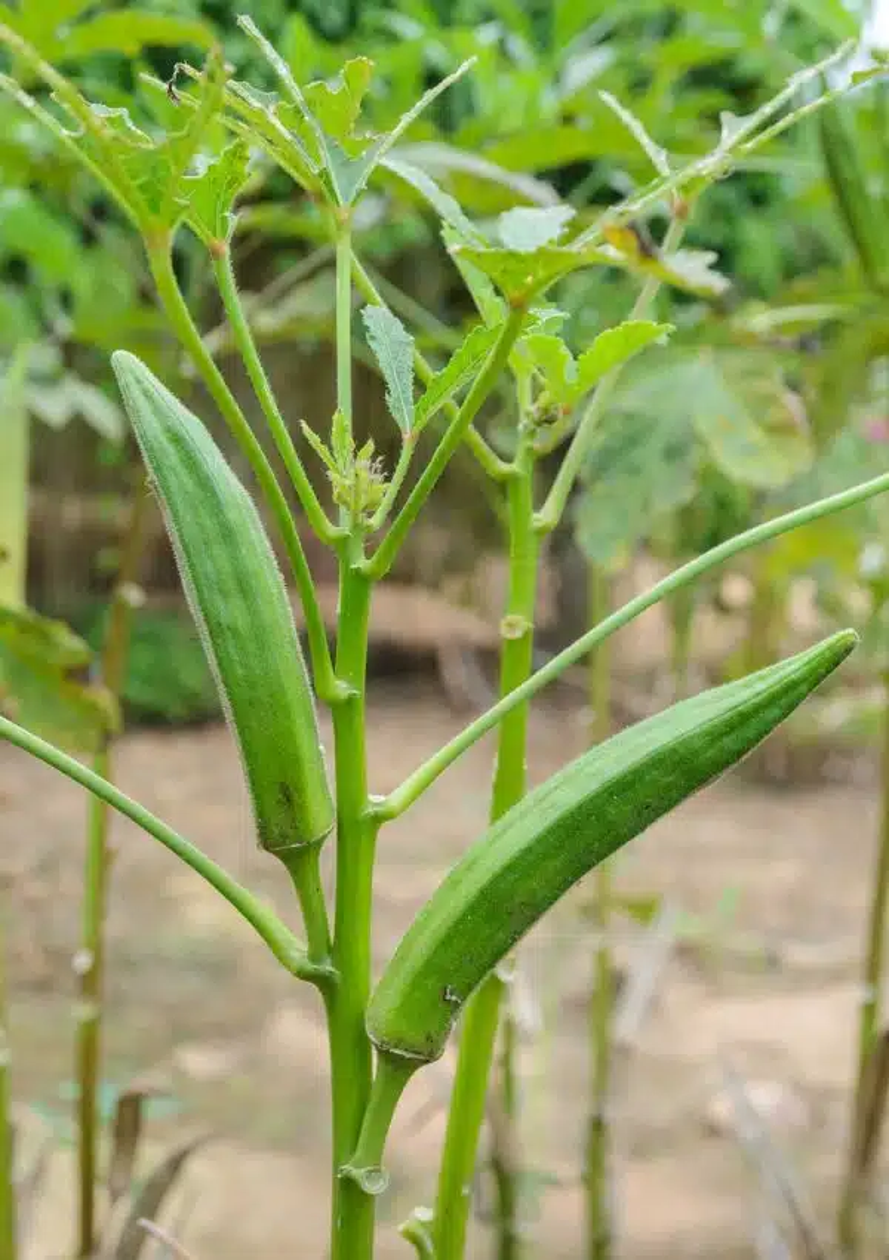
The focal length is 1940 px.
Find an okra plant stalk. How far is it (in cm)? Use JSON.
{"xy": [100, 878], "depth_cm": 94.9}
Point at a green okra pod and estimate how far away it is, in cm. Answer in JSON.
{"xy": [236, 613], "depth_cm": 50.5}
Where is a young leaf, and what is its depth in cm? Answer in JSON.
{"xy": [393, 362], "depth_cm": 50.2}
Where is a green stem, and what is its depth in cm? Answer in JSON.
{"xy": [254, 456], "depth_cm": 47.4}
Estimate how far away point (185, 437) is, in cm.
52.0
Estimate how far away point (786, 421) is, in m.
0.86
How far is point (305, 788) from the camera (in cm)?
49.6
